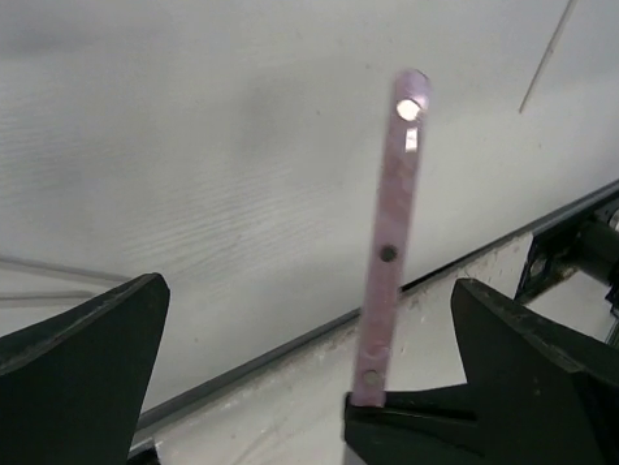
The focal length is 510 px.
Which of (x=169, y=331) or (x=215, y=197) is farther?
(x=169, y=331)

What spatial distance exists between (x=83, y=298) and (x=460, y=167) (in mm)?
277

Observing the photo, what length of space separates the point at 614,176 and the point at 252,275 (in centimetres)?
48.1

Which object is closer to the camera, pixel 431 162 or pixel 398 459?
pixel 398 459

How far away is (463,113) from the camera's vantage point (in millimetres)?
357

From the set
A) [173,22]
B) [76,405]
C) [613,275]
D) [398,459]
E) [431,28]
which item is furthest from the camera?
[613,275]

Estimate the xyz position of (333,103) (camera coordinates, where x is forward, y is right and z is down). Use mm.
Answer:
(285, 14, -72)

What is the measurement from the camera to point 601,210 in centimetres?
58.5

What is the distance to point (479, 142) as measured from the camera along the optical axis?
38.6cm

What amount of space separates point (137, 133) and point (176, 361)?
0.152m

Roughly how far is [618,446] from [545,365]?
0.88 inches

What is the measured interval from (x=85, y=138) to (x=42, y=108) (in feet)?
0.067

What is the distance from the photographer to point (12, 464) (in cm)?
8.0

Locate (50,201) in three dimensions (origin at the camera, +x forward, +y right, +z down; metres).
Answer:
(0.223, -0.112, -0.014)

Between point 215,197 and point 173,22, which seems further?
point 215,197

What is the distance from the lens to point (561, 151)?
0.471 metres

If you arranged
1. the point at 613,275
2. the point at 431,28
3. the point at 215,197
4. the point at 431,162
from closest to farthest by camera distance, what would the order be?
the point at 215,197 < the point at 431,28 < the point at 431,162 < the point at 613,275

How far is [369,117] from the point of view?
30.6 centimetres

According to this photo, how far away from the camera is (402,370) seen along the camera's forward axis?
0.504 meters

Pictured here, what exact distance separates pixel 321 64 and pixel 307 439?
33.9cm

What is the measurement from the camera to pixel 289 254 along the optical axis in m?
0.327

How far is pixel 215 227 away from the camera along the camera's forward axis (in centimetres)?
28.2

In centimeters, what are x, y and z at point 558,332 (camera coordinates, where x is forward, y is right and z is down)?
(9.5, 4.8, 1.9)
